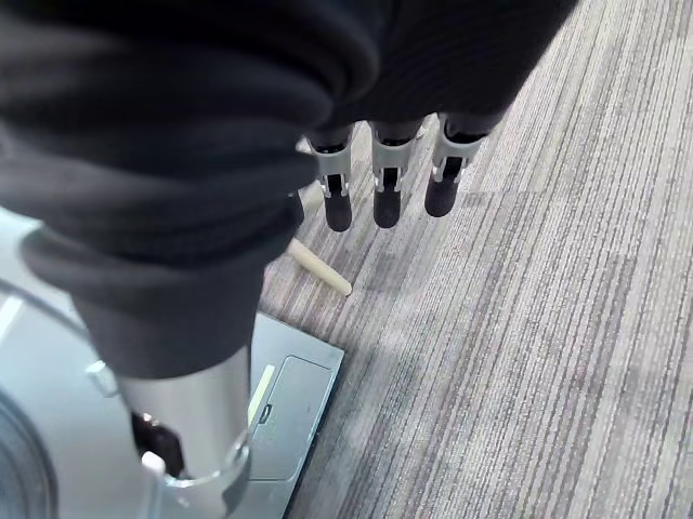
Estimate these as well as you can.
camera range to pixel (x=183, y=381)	2.6 in
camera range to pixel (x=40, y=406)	7.6 in
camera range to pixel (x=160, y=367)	2.5 in
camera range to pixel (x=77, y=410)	8.2 in
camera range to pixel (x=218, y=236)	1.9 in
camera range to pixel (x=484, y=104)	3.1 in
